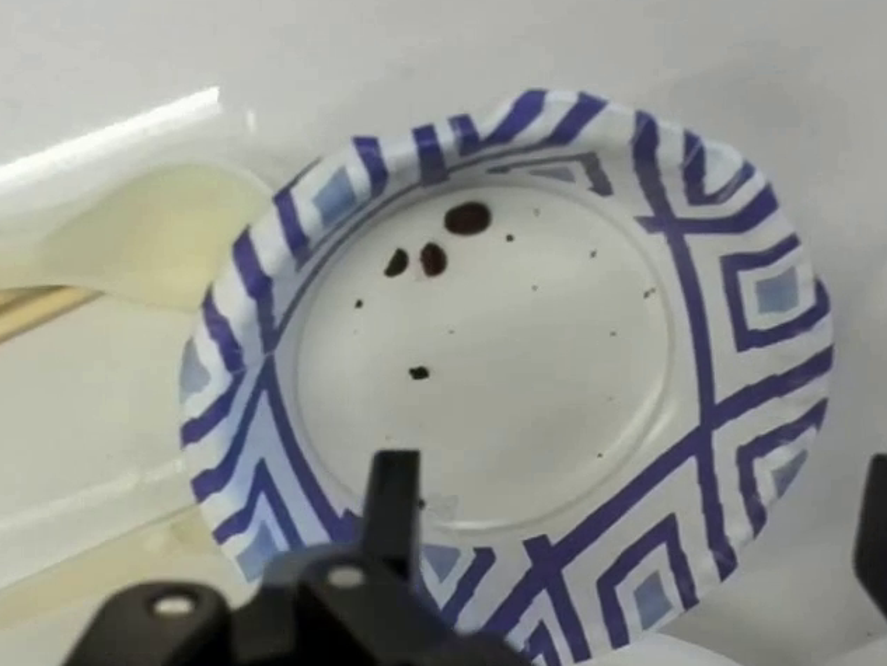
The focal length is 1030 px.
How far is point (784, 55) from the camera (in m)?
0.240
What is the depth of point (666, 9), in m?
0.231
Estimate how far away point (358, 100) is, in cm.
23.3
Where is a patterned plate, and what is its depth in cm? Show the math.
Pixel: (575, 342)
Edge pixels: (220, 277), (808, 451)
Size in the image = √((808 − 220)² + (451 − 277)²) = 613 px
True size ≈ 14.3 cm
Depth = focal length × true size ÷ size in the image = 1030 × 14.3 ÷ 613 = 24.0 cm
